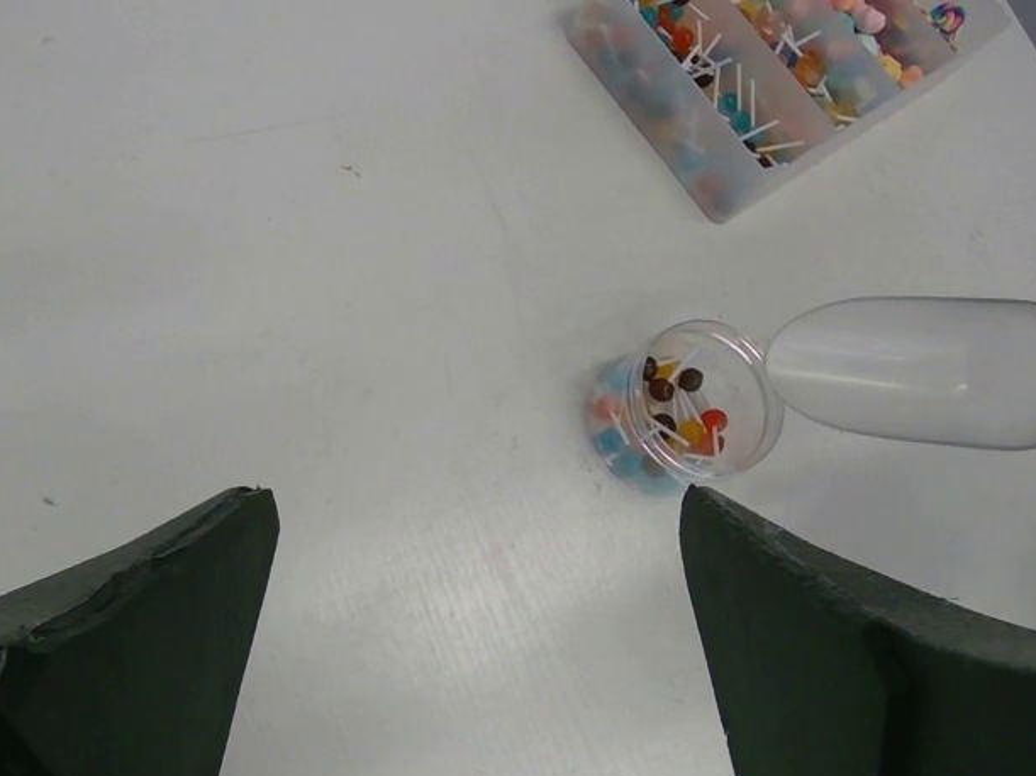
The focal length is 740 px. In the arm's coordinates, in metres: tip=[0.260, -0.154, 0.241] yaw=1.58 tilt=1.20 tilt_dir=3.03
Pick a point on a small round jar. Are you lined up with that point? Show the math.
Small round jar: pixel (684, 410)
Going straight down, the gripper lands at: (346, 586)
Offset right in the image ~ 0.183 m
Offset up in the image ~ 0.101 m
Image right, in the arm's axes = (cos(yaw), sin(yaw)) = (cos(1.58), sin(1.58)) = (-0.009, 1.000)
Image up, in the arm's axes = (-sin(yaw), cos(yaw)) = (-1.000, -0.009)
Move = offset right * image right + offset up * image up = 0.183 * (-0.009, 1.000) + 0.101 * (-1.000, -0.009) = (-0.103, 0.182) m
New position = tip + move = (0.260, -0.154) + (-0.103, 0.182) = (0.157, 0.028) m
Length of the move = sqrt((-0.103)**2 + 0.182**2) = 0.209 m
Lined up (within 0.02 m)? 0.209 >= 0.02, so no
